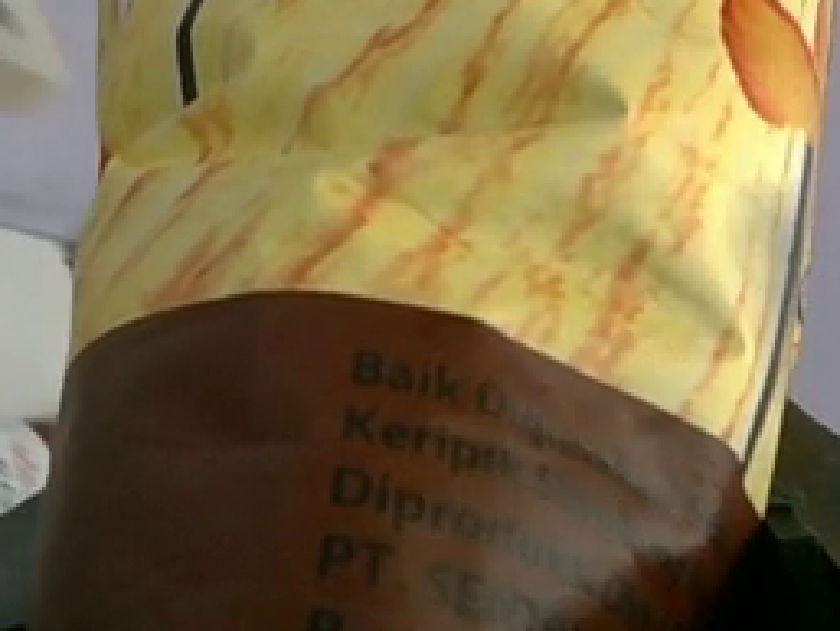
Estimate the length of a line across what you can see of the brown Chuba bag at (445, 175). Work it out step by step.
True span ≈ 5.3 cm
Edges: (102, 145), (805, 207)
Span in the image = √((805 - 102)² + (207 - 145)²) = 706 px
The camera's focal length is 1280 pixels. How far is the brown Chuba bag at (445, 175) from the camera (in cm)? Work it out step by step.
Depth = focal length · true span / span in the image = 1280 · 5.3 / 706 = 9.6 cm
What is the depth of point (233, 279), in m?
0.079
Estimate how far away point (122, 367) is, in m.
0.081
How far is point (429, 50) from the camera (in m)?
0.085
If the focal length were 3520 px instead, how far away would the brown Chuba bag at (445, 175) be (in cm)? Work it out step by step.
Depth = focal length · true span / span in the image = 3520 · 5.3 / 706 = 26.4 cm
